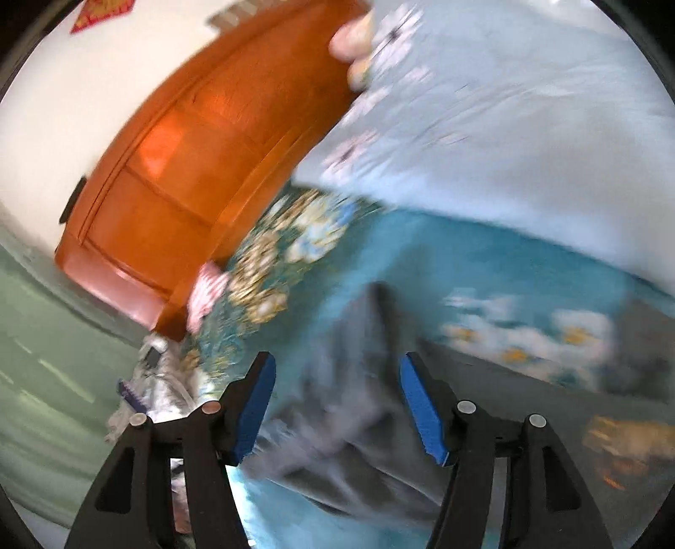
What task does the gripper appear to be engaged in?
Possibly picking up or folding a dark grey garment
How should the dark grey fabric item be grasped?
Pinch a raised fold and lift gently
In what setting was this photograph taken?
A bedroom, on a bed with a teal floral sheet
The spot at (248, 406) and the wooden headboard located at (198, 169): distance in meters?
Looks like 0.859 meters.
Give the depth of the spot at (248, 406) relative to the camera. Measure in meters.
0.081 meters.
